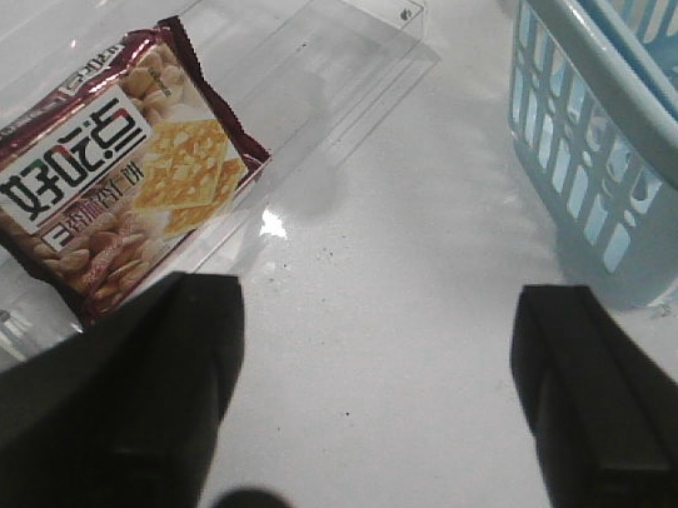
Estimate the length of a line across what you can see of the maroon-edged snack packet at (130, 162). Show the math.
True span ≈ 13.6 cm
Edge pixels: (13, 254), (217, 94)
Span in the image = sqrt((217 - 13)^2 + (254 - 94)^2) = 259 px
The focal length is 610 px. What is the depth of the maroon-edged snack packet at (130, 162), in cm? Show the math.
Depth = focal length * true span / span in the image = 610 * 13.6 / 259 = 32.0 cm
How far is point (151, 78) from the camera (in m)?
0.329
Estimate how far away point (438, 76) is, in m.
0.475
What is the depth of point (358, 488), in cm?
32.4
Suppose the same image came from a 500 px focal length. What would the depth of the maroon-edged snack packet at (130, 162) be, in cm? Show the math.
Depth = focal length * true span / span in the image = 500 * 13.6 / 259 = 26.3 cm
